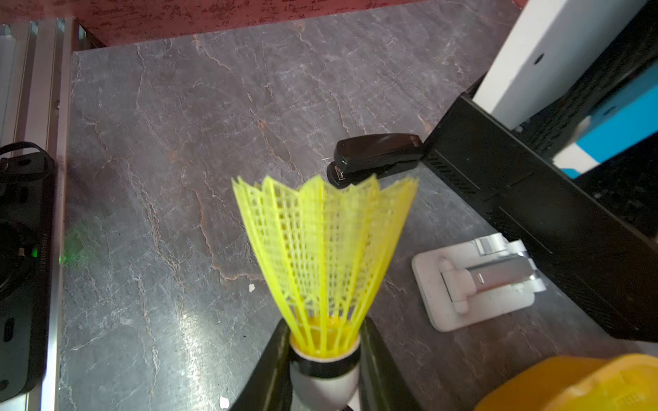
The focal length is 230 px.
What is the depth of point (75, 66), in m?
0.285
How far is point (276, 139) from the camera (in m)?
0.272
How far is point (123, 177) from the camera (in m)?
0.239
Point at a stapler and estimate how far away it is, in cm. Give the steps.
Pixel: (377, 157)
Edge pixels: (327, 168), (422, 142)
Size in pixels = √((422 − 327)² + (168 − 142)²) = 98 px
Physical size ≈ 10.5 cm
Depth = focal length × physical size / size in pixels = 230 × 10.5 / 98 = 24.6 cm
